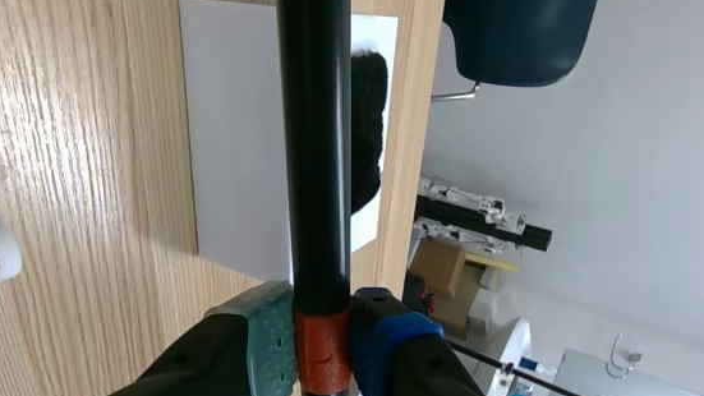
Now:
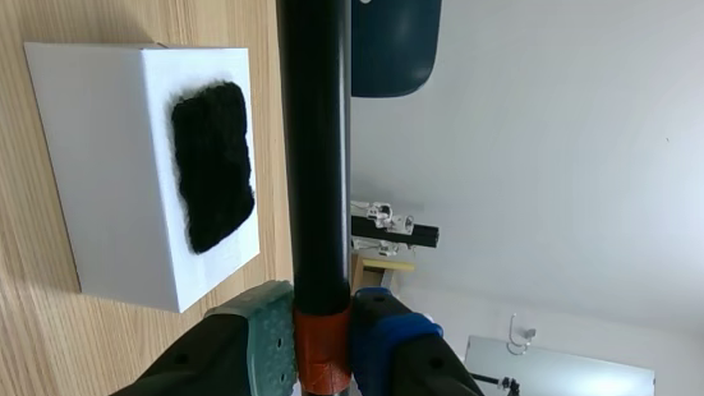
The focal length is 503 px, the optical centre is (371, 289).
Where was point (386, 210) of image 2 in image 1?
[499, 205]
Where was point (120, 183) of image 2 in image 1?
[251, 148]
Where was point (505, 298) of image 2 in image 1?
[611, 315]
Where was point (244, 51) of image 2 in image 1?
[394, 21]
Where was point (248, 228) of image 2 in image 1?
[369, 210]
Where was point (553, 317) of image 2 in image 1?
[663, 344]
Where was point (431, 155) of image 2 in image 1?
[555, 153]
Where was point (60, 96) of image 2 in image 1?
[206, 53]
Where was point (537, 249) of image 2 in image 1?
[657, 268]
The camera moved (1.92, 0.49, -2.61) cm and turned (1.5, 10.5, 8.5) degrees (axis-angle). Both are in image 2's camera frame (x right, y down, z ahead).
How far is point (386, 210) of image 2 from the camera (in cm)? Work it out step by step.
Match in image 1: (499, 205)
Lens distortion: small
With the camera's turn undone = (499, 205) rotated by (-1.5, -10.5, -8.5) degrees = (392, 210)
Parallax in x = 392 - 386 = 6 px, too small to triangulate
Depth ≈ 185.9 cm
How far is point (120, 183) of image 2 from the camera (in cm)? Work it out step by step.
Match in image 1: (251, 148)
Lens distortion: small
With the camera's turn undone = (251, 148) rotated by (-1.5, -10.5, -8.5) degrees = (129, 181)
Parallax in x = 129 - 120 = 9 px, too small to triangulate
Depth ≈ 28.8 cm
